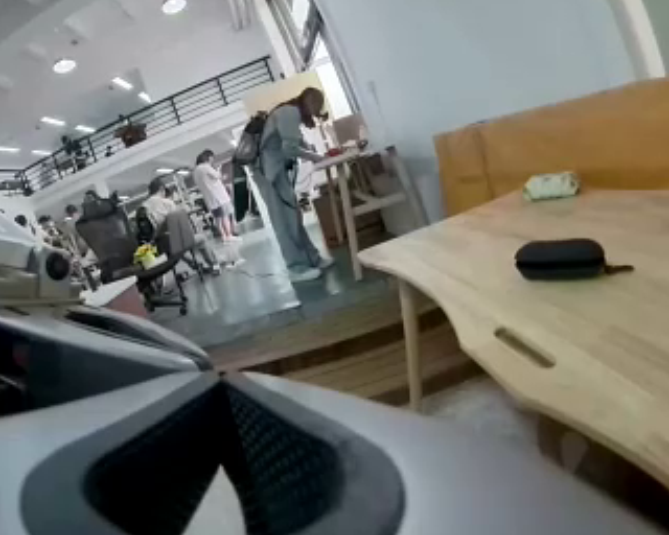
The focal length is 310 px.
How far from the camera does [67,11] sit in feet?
3.512

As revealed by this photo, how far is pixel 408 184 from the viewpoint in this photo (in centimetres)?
190.2

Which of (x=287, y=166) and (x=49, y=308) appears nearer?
(x=49, y=308)

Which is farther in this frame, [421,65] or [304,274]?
[304,274]

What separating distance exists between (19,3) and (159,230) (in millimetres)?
2116

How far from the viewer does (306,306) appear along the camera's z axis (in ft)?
6.471

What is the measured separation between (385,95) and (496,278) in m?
2.010

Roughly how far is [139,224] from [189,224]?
1.667 feet

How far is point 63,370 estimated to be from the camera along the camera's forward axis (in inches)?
3.89

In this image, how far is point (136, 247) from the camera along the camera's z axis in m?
2.211

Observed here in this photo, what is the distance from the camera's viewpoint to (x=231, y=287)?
8.899 ft

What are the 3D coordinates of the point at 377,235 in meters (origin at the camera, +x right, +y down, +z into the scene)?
(0.386, -0.283, 2.920)

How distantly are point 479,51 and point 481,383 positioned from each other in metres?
1.370

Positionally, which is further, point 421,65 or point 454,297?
point 421,65

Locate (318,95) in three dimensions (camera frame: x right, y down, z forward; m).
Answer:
(-0.054, -1.229, 2.099)

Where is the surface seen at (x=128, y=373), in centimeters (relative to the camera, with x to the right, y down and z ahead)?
(-7.8, 4.6, 10.6)

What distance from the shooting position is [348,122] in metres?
2.828

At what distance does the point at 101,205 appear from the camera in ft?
6.894

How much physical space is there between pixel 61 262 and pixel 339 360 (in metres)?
1.589

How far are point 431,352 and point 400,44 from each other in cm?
170.5

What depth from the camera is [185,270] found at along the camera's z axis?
327.5 cm

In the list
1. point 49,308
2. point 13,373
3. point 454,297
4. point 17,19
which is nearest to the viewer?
point 13,373

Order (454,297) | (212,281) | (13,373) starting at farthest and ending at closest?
1. (212,281)
2. (454,297)
3. (13,373)
